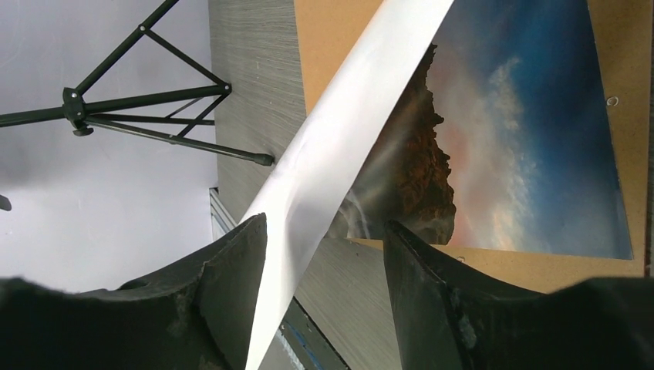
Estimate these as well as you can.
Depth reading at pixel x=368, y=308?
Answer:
approx. 14.4 inches
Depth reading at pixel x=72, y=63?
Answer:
approx. 24.7 inches
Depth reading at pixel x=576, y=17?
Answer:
approx. 6.5 inches
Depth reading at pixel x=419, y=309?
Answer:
approx. 3.5 inches
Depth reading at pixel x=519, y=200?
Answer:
approx. 8.1 inches
